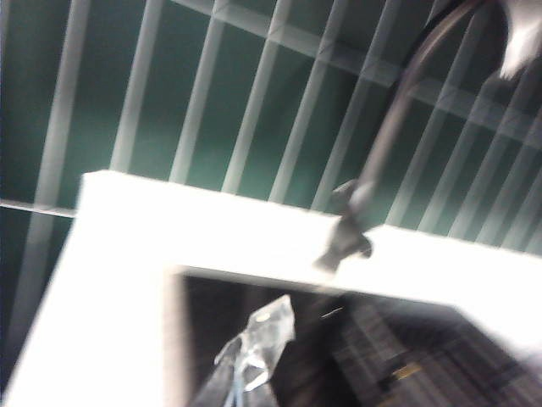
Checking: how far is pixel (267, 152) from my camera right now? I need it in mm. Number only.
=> 573
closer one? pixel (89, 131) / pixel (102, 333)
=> pixel (102, 333)
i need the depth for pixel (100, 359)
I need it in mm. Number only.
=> 279
